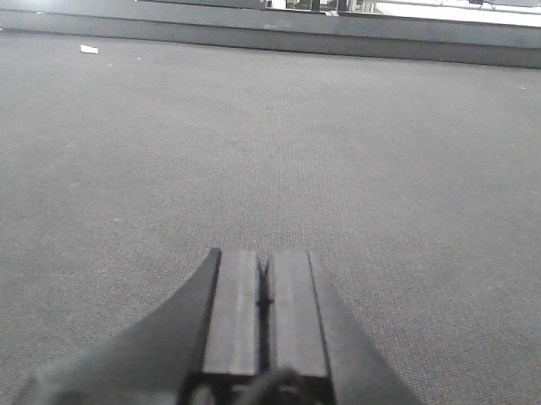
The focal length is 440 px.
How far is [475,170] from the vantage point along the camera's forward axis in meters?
0.49

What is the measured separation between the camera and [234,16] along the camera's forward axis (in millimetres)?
929

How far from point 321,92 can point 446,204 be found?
347 mm

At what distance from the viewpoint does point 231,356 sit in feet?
0.26

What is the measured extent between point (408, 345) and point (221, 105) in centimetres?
44.0

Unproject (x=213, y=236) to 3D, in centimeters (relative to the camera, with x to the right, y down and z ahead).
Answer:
(-4.4, 2.7, 33.9)

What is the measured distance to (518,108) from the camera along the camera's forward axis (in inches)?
27.31

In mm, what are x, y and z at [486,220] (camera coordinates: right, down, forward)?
(188, 16, 394)

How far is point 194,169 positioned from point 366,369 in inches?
14.79

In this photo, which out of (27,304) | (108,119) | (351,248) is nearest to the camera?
(27,304)

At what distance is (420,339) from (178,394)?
232 millimetres

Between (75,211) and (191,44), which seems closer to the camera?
(75,211)

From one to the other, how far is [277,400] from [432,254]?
0.974 ft

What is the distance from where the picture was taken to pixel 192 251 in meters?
0.32

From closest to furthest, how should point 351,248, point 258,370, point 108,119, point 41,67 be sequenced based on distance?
point 258,370, point 351,248, point 108,119, point 41,67

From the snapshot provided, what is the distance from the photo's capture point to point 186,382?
2.53 inches

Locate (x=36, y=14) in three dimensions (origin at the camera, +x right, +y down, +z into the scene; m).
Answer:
(-0.512, -0.413, 0.937)

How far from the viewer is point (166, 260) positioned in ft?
0.98

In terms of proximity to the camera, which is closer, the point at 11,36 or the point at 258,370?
the point at 258,370

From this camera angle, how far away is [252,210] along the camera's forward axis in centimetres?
37.7

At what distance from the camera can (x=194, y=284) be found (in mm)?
99

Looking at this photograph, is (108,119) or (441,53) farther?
(441,53)

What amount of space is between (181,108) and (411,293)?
0.41m
